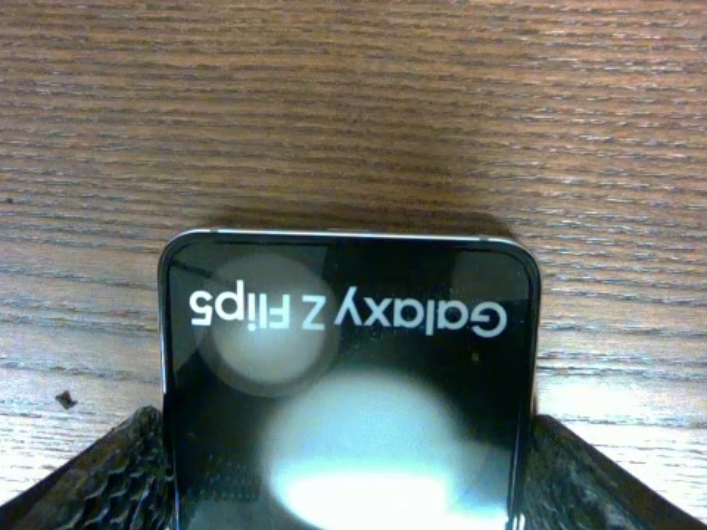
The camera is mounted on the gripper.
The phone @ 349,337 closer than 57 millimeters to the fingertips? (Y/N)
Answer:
Y
